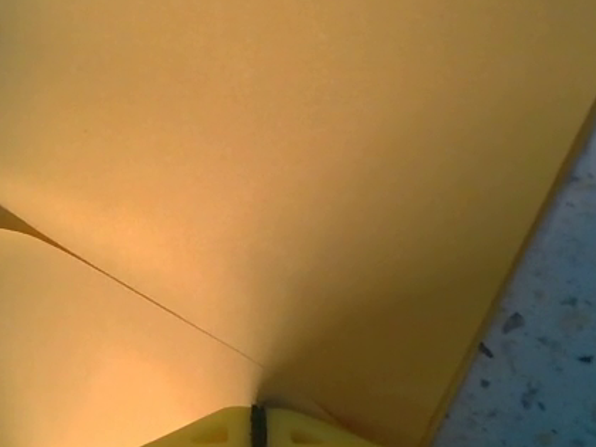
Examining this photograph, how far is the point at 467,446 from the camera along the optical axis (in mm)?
79

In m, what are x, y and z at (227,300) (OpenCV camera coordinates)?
(-0.012, 0.012, 0.090)

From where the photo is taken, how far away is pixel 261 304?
0.286 ft

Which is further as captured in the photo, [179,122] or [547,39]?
[179,122]

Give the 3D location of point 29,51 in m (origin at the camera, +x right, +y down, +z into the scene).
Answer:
(-0.048, -0.031, 0.095)

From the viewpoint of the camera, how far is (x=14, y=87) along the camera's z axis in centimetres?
9.9

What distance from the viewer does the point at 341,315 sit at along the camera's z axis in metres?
0.082

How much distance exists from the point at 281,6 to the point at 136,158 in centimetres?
3.5

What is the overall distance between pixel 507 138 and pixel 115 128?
0.060 metres

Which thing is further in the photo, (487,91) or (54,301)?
(54,301)

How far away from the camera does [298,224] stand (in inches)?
3.21

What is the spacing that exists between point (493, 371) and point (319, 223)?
3.0 cm

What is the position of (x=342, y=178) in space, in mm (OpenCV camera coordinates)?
(6, -6, 77)

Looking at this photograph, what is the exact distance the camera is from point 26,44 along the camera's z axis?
0.312ft

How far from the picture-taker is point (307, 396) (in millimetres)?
88

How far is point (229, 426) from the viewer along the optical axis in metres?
0.082

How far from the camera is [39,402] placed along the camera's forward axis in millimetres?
118

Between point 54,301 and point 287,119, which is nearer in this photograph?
point 287,119

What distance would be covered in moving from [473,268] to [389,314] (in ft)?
0.044

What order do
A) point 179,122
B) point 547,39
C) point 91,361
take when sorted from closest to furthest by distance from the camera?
point 547,39 → point 179,122 → point 91,361

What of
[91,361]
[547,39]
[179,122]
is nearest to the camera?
[547,39]

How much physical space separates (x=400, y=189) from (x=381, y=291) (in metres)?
0.015

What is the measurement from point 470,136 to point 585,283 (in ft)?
0.071
